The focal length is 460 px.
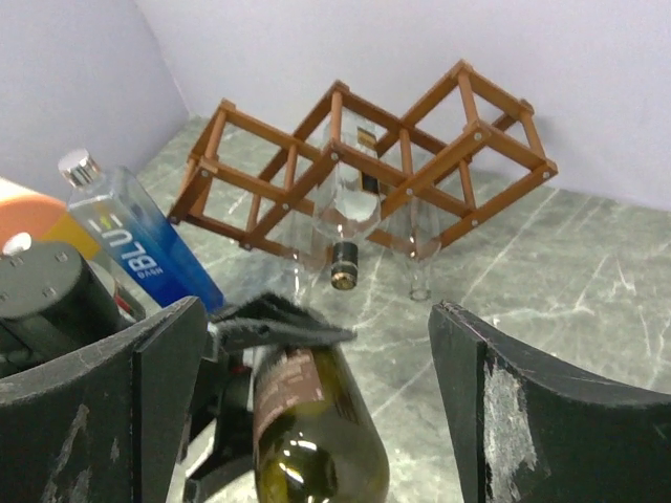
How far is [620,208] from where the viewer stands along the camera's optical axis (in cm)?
64.7

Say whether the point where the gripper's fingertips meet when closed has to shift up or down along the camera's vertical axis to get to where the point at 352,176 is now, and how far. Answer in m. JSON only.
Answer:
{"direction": "up", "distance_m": 0.109}

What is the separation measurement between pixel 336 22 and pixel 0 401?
0.723 m

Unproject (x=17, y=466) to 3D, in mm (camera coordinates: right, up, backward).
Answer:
(-44, -30, -62)

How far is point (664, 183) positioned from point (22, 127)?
39.32 inches

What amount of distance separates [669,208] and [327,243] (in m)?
0.479

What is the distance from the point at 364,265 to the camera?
684 millimetres

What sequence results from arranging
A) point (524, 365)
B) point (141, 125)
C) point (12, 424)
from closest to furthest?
point (12, 424), point (524, 365), point (141, 125)

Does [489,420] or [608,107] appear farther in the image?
[608,107]

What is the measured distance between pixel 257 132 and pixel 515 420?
1.941 feet

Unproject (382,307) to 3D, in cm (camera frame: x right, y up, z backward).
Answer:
(6.5, -7.7, -63.4)

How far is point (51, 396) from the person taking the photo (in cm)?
7.0

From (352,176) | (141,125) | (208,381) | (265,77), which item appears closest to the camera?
(208,381)

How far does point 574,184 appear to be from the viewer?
2.230ft

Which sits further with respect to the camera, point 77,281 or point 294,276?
point 294,276

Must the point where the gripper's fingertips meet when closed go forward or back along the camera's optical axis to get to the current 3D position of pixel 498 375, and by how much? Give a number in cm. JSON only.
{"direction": "back", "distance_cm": 6.4}

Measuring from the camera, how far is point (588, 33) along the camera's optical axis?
20.49 inches

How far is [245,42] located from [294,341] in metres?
0.674

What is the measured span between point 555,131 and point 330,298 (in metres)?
0.394

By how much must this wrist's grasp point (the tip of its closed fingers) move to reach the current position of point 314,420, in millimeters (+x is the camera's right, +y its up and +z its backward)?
(-6, -75, -101)

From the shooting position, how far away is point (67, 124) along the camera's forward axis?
83.0 cm

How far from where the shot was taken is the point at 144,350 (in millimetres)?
101

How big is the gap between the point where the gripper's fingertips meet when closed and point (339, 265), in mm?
349

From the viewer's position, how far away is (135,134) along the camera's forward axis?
95.8 centimetres

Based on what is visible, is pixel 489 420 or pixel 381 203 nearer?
pixel 489 420

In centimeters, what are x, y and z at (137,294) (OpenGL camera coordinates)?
(-32.0, -7.0, -73.6)

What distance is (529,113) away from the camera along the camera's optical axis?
576 millimetres
